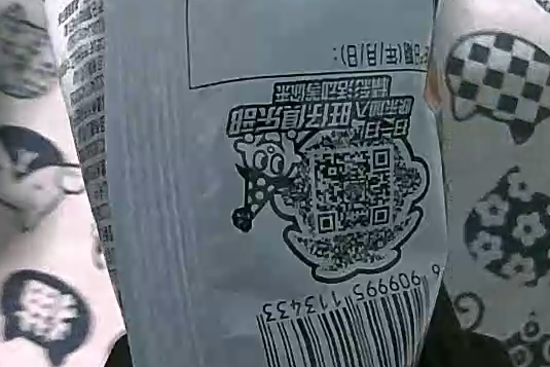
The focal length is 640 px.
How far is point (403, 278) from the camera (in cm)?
8.7
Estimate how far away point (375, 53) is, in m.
0.085
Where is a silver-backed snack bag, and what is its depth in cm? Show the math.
Location: (243, 47)
Edge pixels: (95, 218), (443, 192)
Span in pixels = sqrt((443 - 95)**2 + (218 - 192)**2) = 349 px
True span ~ 4.9 cm
Depth = focal length * true span / span in pixels = 640 * 4.9 / 349 = 9.0 cm
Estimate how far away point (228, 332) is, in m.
0.080
